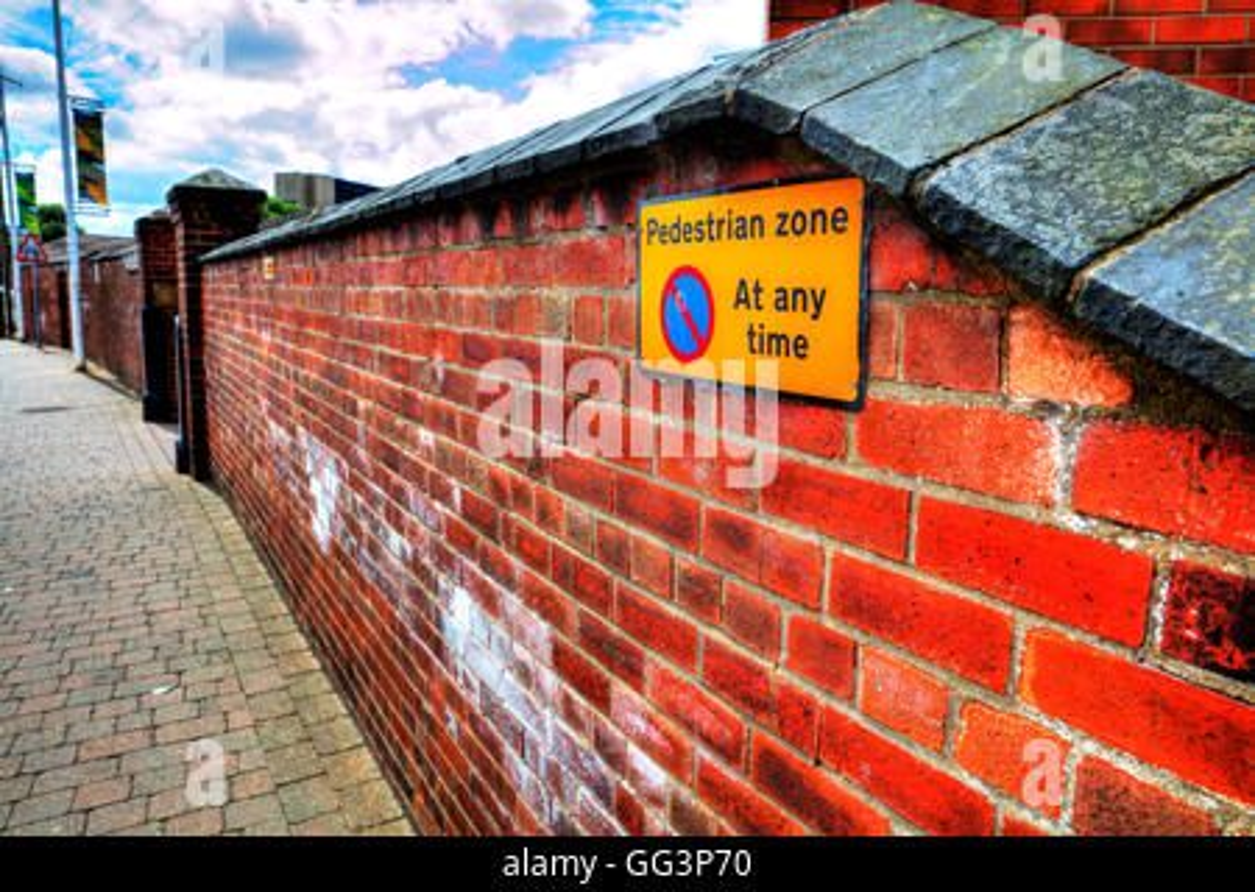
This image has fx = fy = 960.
From the viewpoint of this photo, the grey roof tile at [946, 104] is 29 in away.
Measured from the camera, the red brick at [1038, 567] is 27 in away.
